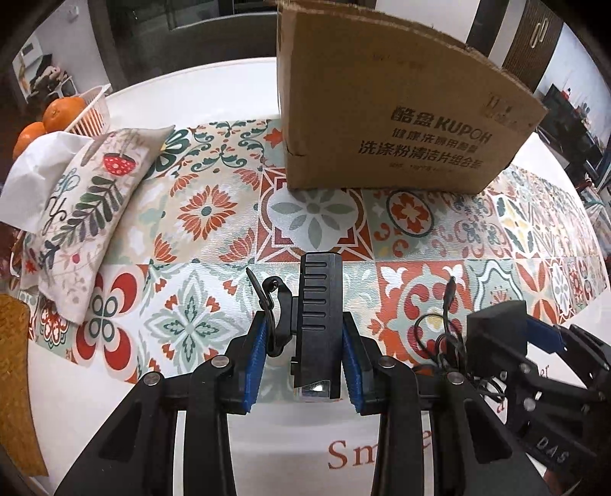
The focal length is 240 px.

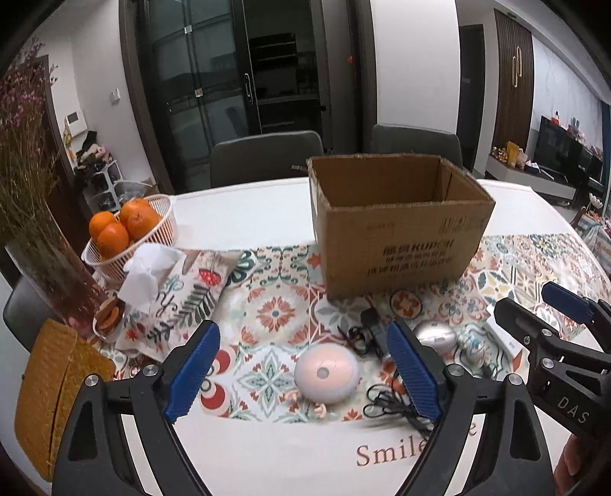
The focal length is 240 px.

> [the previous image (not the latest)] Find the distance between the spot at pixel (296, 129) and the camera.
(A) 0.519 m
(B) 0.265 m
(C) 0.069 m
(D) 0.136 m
D
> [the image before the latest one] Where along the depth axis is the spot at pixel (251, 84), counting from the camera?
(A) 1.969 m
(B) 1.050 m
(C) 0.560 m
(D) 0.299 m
D
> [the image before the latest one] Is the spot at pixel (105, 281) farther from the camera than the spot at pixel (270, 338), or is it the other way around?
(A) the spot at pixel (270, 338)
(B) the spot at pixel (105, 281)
B
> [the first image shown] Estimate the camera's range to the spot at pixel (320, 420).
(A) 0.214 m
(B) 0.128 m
B
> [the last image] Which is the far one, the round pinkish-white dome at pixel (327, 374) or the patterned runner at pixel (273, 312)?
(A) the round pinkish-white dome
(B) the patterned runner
B
